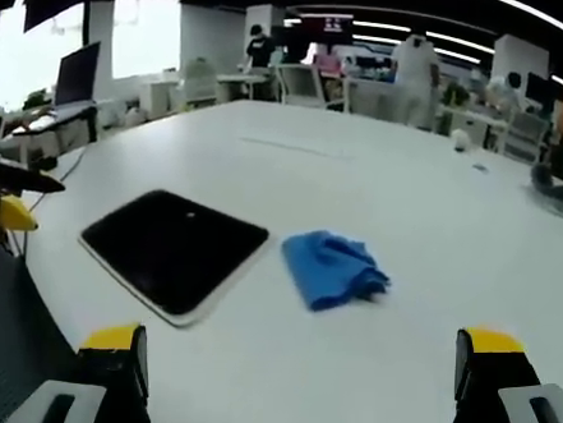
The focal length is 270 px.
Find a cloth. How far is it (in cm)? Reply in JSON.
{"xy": [332, 269], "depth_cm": 25.8}
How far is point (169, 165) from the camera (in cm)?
51.7
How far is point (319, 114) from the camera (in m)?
1.097
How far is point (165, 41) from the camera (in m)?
4.187
